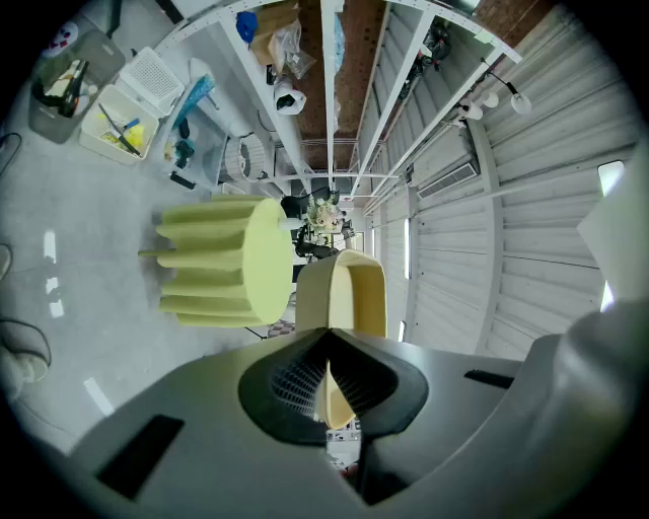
Would you say the tray at (x=356, y=293) lies more than 0.5 m from where the camera is?
[A] Yes
[B] No
[B] No
Can you tell how far the fluted drum at (x=228, y=265) is from the camera?
[A] 0.48 m
[B] 0.92 m
[C] 0.13 m
[D] 0.25 m
[A] 0.48 m
I wonder if the spot at pixel (x=435, y=316) is further away from the camera than the spot at pixel (x=307, y=196).
[A] No
[B] Yes
[B] Yes
For this image, determine the depth of the spot at pixel (x=412, y=272).
[A] 8.69 m
[B] 2.03 m
[C] 3.29 m
[D] 5.35 m
[C] 3.29 m
Depth reading at the spot at pixel (x=418, y=223)?
[A] 3.29 m
[B] 1.56 m
[A] 3.29 m
Need depth of the spot at pixel (x=273, y=208) from the camera.
[A] 0.73 m
[B] 1.10 m
[A] 0.73 m
